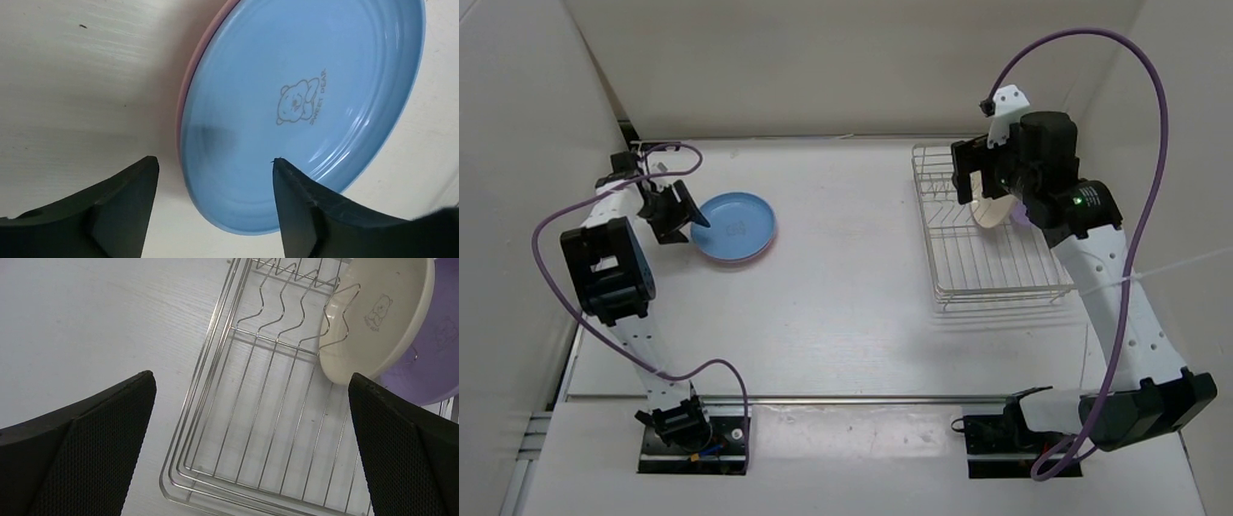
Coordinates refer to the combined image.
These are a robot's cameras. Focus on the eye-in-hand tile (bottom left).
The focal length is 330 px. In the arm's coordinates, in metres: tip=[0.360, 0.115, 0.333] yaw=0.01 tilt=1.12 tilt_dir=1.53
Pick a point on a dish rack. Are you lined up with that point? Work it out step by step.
Dish rack: pixel (248, 473)
Going straight down, the gripper lands at: (238, 406)
Error right in the picture ≈ 0.017 m
Error up in the picture ≈ -0.088 m
Picture right, in the arm's axes = (cos(yaw), sin(yaw)) = (cos(0.01), sin(0.01)) = (1.000, 0.010)
Picture up, in the arm's axes = (-sin(yaw), cos(yaw)) = (-0.010, 1.000)
Move = error right * picture right + error up * picture up = 0.017 * (1.000, 0.010) + (-0.088) * (-0.010, 1.000) = (0.018, -0.088) m
Goal = tip + move = (0.360, 0.115) + (0.018, -0.088) = (0.378, 0.027) m
Length of the move = sqrt(0.018^2 + (-0.088)^2) = 0.090 m
Lined up (within 0.02 m)? 0.090 >= 0.02, so no
